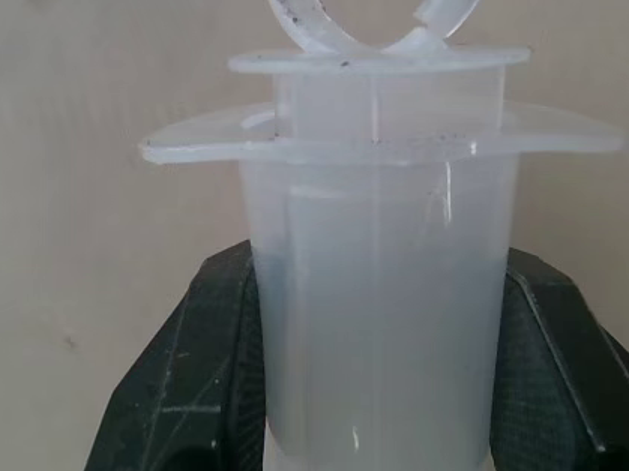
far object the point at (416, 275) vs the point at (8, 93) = The point at (8, 93).
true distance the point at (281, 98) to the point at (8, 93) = 54 millimeters.
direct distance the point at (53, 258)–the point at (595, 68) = 96 millimeters.
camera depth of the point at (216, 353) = 67 millimeters.
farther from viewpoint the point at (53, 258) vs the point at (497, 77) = The point at (53, 258).
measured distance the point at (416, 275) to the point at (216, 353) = 25 millimeters.
